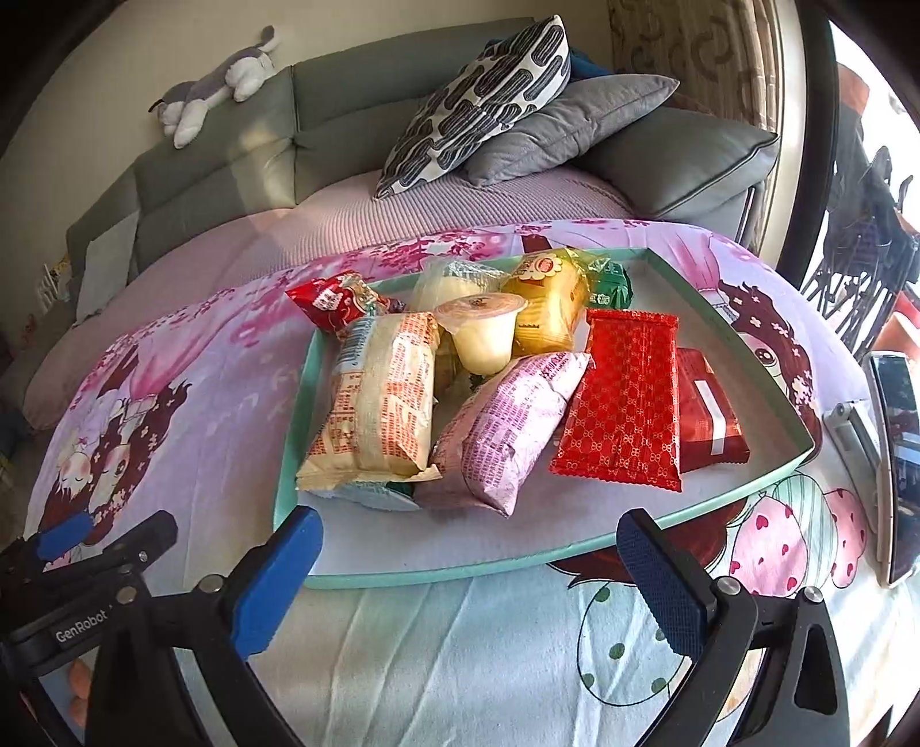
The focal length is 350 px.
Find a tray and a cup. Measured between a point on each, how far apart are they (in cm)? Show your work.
Tray: pixel (563, 517), depth ~ 16.1 cm
Cup: pixel (480, 322), depth ~ 16.4 cm
Difference across the image ~ 10.1 cm
Depth difference = 16.4 - 16.1 = 0.3 cm
Total distance = sqrt(difference across the image**2 + depth difference**2) = sqrt(10.1**2 + 0.3**2) = 10.1 cm
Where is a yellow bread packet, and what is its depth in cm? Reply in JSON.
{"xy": [375, 434], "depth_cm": 13.5}
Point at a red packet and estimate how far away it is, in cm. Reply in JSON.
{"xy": [624, 424], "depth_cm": 15.2}
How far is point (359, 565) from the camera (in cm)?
15.8
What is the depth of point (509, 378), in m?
0.163
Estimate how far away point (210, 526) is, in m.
0.178
